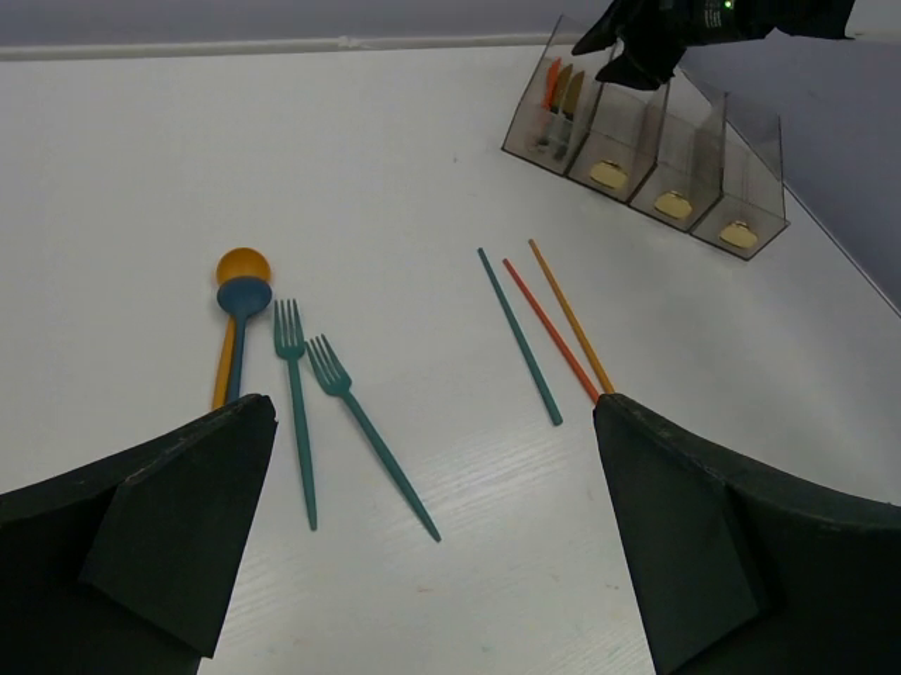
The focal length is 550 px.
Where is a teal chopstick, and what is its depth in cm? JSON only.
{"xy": [501, 298], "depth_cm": 51.1}
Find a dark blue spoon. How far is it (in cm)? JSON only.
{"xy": [242, 296], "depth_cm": 43.0}
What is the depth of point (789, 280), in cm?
64.0
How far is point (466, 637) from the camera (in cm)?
36.1
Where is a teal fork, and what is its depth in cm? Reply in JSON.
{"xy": [332, 378], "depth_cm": 42.7}
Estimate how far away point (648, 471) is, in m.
0.11
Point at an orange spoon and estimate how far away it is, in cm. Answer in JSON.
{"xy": [242, 260], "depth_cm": 44.7}
